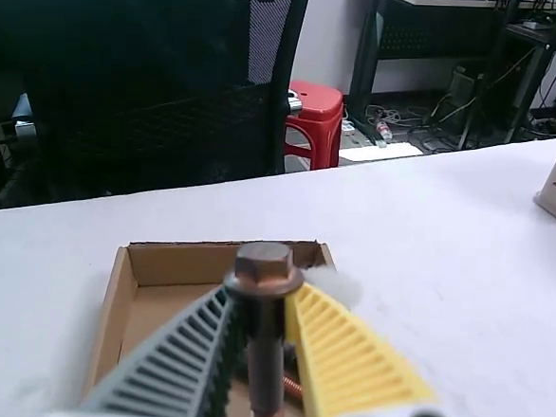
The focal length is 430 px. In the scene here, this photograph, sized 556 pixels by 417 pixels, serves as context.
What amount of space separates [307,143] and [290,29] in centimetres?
75.7

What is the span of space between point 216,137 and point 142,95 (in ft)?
0.52

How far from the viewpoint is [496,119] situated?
86.93 inches

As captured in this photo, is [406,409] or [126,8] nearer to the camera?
[406,409]

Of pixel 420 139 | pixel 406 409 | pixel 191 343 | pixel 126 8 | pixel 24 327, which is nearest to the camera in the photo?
pixel 406 409

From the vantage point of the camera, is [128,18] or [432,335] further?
[128,18]

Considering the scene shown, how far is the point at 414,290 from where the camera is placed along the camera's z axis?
0.36 m

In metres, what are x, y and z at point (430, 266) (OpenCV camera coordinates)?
(0.135, 0.052, 0.382)

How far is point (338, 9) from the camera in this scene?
217.7 centimetres

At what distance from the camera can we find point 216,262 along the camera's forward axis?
1.085ft

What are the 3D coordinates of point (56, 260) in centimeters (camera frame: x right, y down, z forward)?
(-18.5, 4.3, 36.0)

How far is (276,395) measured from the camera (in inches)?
4.87

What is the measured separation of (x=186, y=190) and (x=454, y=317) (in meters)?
0.28

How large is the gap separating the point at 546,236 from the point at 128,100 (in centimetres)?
62.5

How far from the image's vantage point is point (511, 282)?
374mm

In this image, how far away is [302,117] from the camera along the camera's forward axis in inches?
57.39

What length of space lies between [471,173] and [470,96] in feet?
6.41

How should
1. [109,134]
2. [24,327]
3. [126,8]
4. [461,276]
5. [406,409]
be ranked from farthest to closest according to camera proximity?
[109,134], [126,8], [461,276], [24,327], [406,409]

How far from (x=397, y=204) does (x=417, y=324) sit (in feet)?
0.53

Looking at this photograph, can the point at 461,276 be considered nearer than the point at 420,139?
Yes

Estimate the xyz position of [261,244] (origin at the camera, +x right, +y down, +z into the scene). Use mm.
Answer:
(-5, 10, 118)

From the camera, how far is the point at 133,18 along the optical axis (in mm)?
642

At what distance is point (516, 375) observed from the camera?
0.30m
